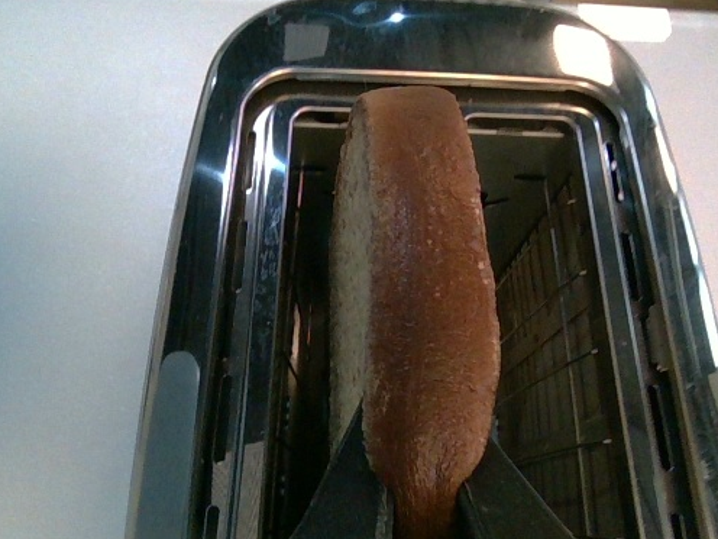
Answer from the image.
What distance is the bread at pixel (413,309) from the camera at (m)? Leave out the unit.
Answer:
0.075
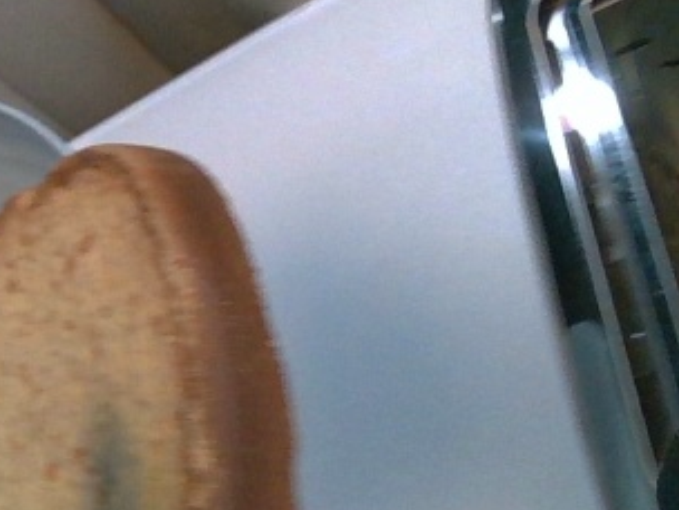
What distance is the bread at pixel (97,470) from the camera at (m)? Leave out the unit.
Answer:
0.138
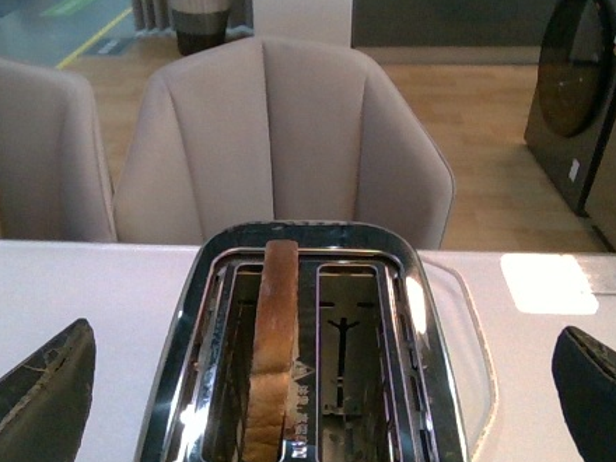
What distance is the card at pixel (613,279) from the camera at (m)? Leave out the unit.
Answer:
0.661
